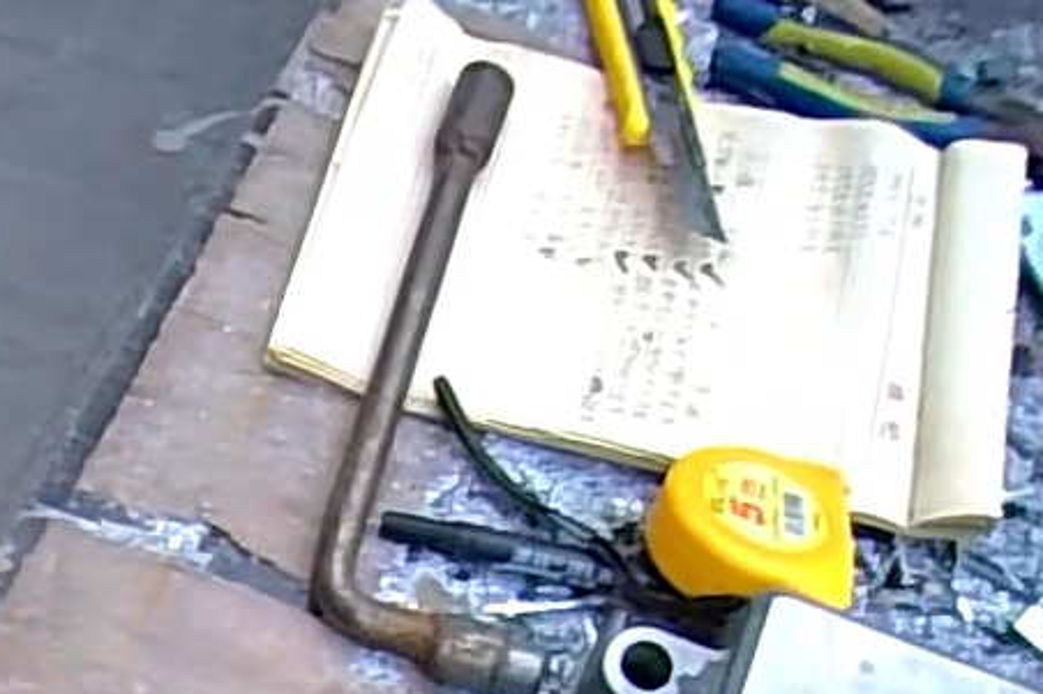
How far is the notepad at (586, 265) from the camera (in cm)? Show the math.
Endpoints: (319, 183), (1011, 357)
Physical size ≈ 27.8 cm
Size in pixels = √((1011 − 319)² + (357 − 183)²) = 714 px
Focal length ≈ 1420 px
Depth = focal length × physical size ÷ size in pixels = 1420 × 27.8 ÷ 714 = 55.3 cm
